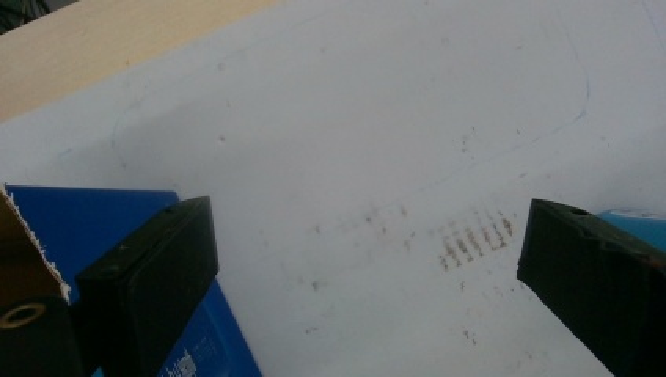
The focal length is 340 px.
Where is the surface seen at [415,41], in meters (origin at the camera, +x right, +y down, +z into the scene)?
(0.076, -0.133, 0.307)

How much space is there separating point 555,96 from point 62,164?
1.495 feet

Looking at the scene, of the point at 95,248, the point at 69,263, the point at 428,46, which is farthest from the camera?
the point at 428,46

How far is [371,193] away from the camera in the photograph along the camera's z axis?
1.011 ft

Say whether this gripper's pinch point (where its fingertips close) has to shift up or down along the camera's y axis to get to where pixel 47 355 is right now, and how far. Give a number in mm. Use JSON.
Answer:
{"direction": "down", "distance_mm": 19}

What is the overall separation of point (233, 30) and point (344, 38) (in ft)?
0.336

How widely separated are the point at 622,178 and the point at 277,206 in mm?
315

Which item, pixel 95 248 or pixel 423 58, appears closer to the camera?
pixel 95 248

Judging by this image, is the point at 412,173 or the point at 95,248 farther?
the point at 412,173

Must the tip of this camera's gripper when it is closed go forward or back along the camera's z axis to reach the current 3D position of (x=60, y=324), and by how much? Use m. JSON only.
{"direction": "back", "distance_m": 0.057}

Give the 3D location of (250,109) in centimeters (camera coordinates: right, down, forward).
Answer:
(-7.4, -7.2, 30.9)

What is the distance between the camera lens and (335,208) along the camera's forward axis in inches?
12.14

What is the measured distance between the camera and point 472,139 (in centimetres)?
30.7

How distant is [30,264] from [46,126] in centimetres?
13.8

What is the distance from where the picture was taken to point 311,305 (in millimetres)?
309

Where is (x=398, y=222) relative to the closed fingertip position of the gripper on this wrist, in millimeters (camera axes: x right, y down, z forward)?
(49, 24, 196)

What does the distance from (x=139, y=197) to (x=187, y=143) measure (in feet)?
0.268

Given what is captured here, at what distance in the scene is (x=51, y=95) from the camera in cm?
32.1

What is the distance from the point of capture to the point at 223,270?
309 millimetres

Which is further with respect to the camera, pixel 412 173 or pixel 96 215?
pixel 412 173

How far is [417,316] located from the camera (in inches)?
12.16

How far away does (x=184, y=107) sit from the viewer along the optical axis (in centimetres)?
31.0

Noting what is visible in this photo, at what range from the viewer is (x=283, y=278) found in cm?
30.9

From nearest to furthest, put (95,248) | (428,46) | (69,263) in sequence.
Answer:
(69,263), (95,248), (428,46)

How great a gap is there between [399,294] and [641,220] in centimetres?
19.7

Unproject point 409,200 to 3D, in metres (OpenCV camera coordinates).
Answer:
(0.070, 0.011, 0.308)

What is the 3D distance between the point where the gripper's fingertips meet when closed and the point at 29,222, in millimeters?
150
